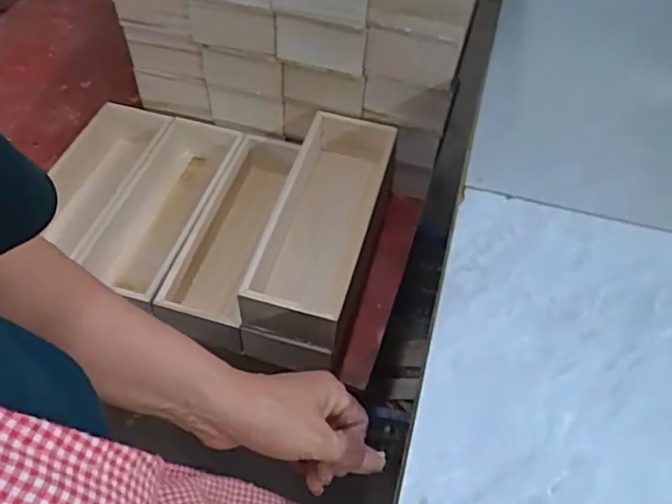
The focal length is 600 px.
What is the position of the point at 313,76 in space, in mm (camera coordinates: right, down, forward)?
(-27, -208, 711)

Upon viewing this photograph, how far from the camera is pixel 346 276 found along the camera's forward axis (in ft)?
2.099

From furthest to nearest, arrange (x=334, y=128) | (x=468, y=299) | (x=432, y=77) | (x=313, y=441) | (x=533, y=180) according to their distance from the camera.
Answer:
(x=334, y=128) > (x=432, y=77) > (x=533, y=180) > (x=468, y=299) > (x=313, y=441)

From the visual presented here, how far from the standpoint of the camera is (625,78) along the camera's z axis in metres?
0.601

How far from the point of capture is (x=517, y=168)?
1.746 feet

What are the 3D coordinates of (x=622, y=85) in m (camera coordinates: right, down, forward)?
(0.284, -0.165, 0.595)

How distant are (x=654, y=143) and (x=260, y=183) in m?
0.486

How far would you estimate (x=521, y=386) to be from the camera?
1.344 ft

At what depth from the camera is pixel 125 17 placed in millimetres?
729

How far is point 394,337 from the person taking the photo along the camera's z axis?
1.132 m

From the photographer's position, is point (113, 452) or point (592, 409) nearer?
point (113, 452)

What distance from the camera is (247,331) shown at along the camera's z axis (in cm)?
63.4

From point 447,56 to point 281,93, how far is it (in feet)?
0.718

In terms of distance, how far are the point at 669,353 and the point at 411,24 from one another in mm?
401

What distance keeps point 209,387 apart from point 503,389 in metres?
0.197

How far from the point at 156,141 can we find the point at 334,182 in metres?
0.280

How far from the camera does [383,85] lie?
2.261 feet

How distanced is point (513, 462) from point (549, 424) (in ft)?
0.129

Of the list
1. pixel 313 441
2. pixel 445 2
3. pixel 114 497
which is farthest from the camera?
pixel 445 2

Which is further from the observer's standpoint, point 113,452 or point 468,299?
point 468,299

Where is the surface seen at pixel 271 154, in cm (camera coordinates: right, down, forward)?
(-8.8, -13.3, 81.8)

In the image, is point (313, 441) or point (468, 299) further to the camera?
point (468, 299)

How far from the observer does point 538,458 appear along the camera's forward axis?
1.251 ft
